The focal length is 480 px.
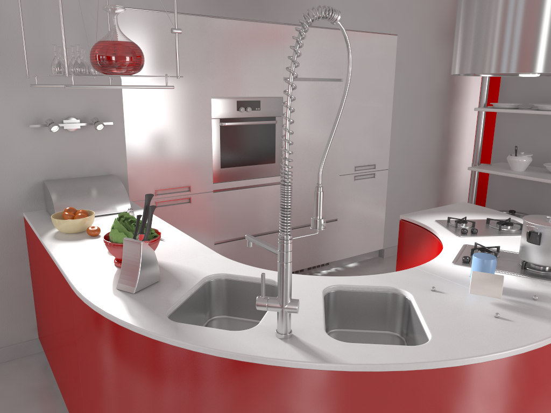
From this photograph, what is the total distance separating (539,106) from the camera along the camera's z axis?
12.0 feet

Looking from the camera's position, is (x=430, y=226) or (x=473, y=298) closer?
(x=473, y=298)

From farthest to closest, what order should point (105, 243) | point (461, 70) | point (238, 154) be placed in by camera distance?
point (238, 154) → point (461, 70) → point (105, 243)

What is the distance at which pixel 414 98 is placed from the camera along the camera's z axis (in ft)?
14.4

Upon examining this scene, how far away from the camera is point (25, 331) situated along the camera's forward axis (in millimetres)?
2858

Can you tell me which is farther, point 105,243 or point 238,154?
point 238,154

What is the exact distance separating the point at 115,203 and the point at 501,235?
206cm

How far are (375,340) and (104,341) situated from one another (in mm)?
945

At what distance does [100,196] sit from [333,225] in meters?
2.09

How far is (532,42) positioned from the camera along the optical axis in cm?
177

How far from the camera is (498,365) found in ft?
4.39

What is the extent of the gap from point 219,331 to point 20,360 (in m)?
2.02

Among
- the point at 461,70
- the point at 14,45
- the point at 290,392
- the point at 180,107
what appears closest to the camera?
the point at 290,392

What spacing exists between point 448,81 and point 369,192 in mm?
1394

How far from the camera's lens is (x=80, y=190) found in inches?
105

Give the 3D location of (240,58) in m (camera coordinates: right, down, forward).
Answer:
(-0.24, -1.02, 3.30)

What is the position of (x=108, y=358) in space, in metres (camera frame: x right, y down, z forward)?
(-0.55, 0.50, 1.58)

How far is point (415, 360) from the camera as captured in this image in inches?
50.6

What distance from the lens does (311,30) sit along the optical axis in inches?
141

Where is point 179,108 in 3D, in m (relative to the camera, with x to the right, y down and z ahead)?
(-0.63, -0.64, 3.12)

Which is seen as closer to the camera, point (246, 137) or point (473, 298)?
point (473, 298)

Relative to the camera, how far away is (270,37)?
134 inches

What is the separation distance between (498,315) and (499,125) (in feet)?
11.4
